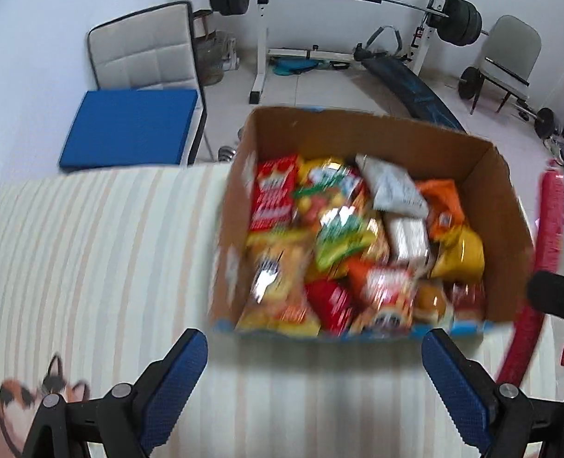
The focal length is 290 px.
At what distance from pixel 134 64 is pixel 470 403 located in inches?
43.40

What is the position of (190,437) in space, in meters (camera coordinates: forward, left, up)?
(0.244, 0.110, -0.227)

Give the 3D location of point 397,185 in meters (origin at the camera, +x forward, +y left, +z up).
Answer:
(0.312, -0.134, 0.052)

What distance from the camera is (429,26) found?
1170 mm

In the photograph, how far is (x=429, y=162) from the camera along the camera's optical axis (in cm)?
35.6

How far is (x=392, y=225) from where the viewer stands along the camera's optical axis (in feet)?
1.040

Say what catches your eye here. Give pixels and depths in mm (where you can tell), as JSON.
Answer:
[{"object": "striped mat", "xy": [103, 268], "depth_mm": 351}, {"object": "weight bench", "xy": [408, 83], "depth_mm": 1378}, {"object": "sausage", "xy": [542, 260]}, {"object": "cardboard box", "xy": [487, 167], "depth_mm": 304}, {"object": "blue cushion", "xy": [131, 125], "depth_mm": 747}]

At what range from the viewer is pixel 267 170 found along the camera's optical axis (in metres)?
0.361

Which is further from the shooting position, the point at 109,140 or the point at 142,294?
the point at 109,140

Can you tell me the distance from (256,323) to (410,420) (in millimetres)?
208

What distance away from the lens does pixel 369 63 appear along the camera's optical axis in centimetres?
144.3

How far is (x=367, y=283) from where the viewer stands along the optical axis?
10.75 inches

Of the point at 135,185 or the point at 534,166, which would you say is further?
the point at 534,166

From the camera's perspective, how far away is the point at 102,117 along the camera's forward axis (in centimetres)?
73.9

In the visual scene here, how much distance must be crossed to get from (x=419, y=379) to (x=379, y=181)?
23.4 centimetres

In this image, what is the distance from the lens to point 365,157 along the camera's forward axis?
0.355 metres

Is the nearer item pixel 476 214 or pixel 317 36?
pixel 476 214

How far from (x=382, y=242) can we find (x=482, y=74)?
1.861 m
